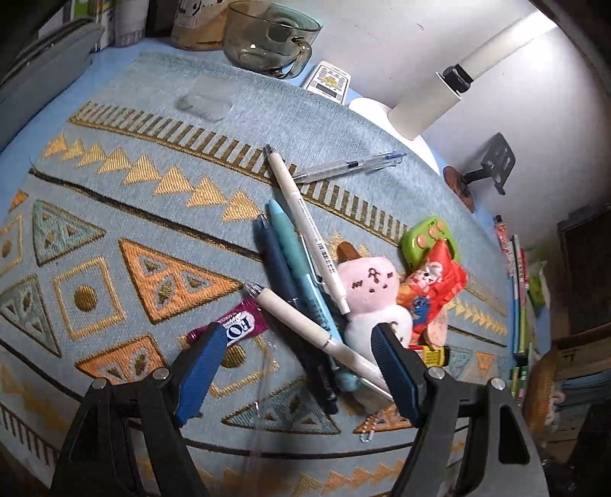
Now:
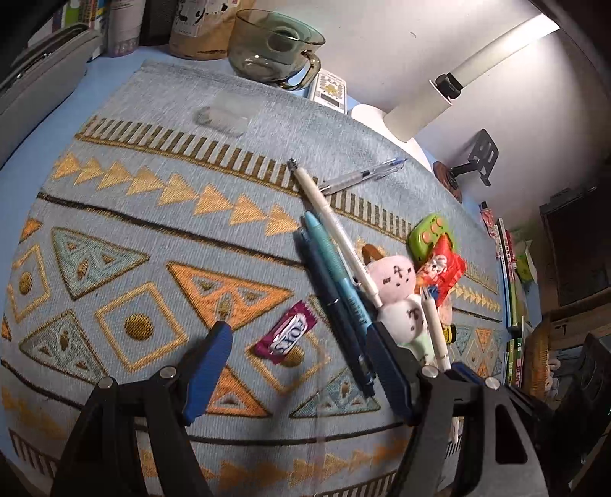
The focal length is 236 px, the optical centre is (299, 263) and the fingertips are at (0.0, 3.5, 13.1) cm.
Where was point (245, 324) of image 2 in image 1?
[183, 311]
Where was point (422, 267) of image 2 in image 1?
[412, 275]
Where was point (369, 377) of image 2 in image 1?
[330, 392]
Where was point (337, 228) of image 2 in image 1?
[304, 218]
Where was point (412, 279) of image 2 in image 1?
[393, 286]
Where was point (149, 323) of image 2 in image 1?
[94, 296]
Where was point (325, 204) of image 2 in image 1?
[294, 191]
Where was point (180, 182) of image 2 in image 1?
[147, 163]
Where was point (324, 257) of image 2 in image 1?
[284, 249]
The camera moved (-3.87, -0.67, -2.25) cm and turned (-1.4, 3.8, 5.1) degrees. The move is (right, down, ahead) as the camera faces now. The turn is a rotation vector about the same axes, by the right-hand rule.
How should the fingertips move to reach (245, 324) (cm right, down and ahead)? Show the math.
Same point in image 1: (183, 311)
Lens distortion: too large to triangulate
Depth by eye ≈ 14.1 cm
Right of the camera ≈ -3.4 cm
Down from the camera ≈ 3.8 cm
From the fingertips = (right, down, depth) - fingertips = (-3.4, 3.8, 14.1) - (0.0, 3.5, 13.1) = (-3.4, 0.3, 1.0) cm
Would the fingertips close on that exact spot? maybe
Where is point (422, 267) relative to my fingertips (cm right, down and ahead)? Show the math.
Same point in image 1: (412, 275)
Lens distortion: too large to triangulate
Depth by eye ≈ 20.6 cm
Right of the camera ≈ 12.0 cm
Down from the camera ≈ 0.4 cm
From the fingertips = (right, down, depth) - fingertips = (12.0, 0.4, 20.6) - (0.0, 3.5, 13.1) = (12.0, -3.1, 7.5) cm
Would the fingertips close on that exact spot? no
